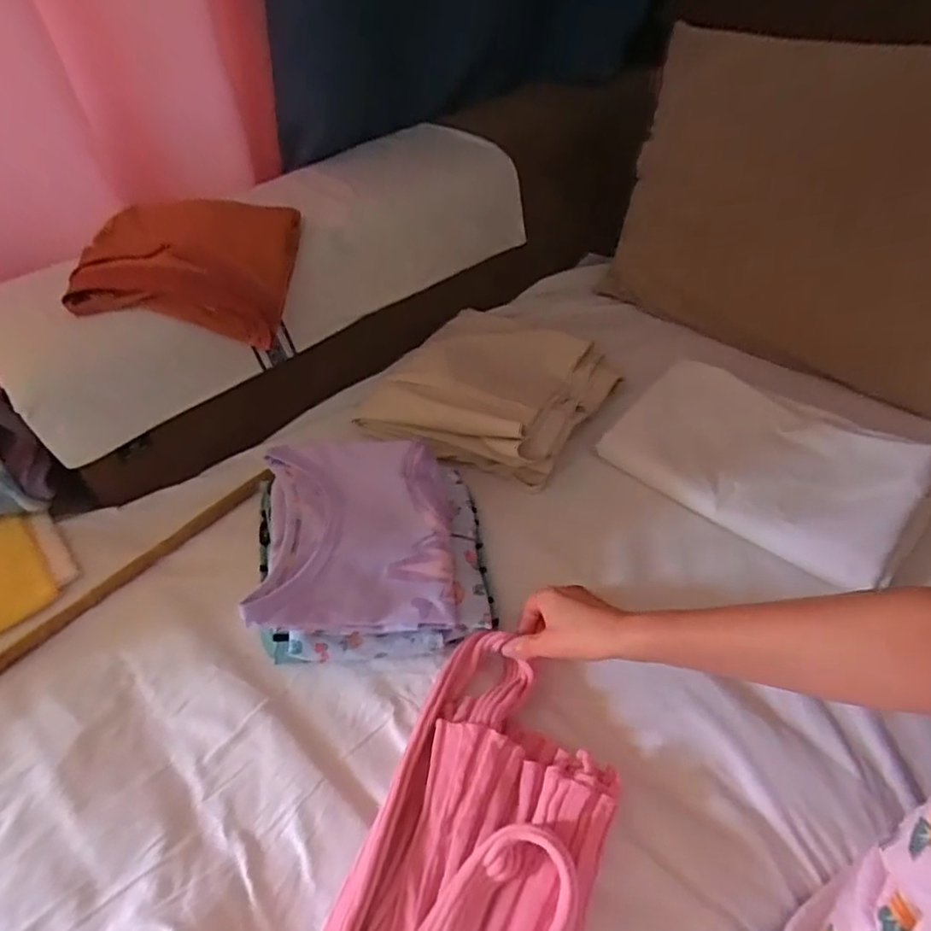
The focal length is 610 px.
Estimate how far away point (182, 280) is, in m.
0.691
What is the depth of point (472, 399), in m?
0.776
